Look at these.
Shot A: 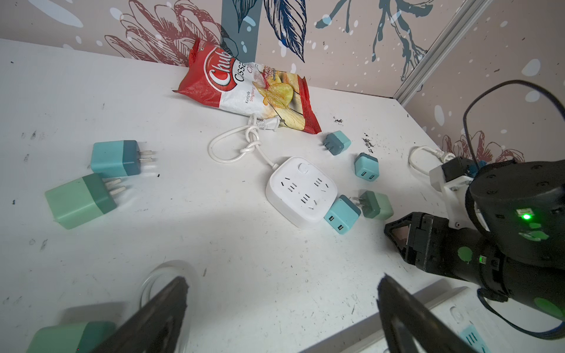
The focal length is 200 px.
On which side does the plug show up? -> left
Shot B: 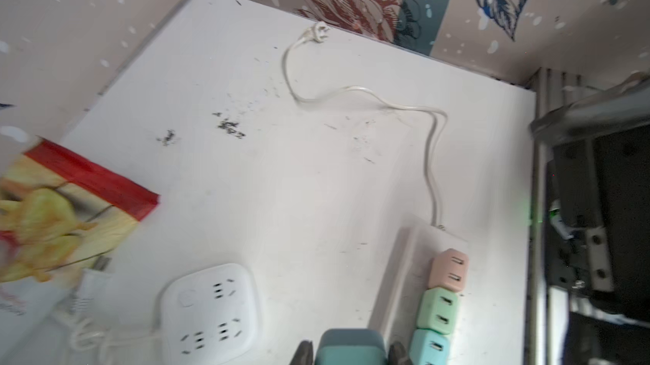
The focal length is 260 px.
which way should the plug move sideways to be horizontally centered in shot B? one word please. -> left
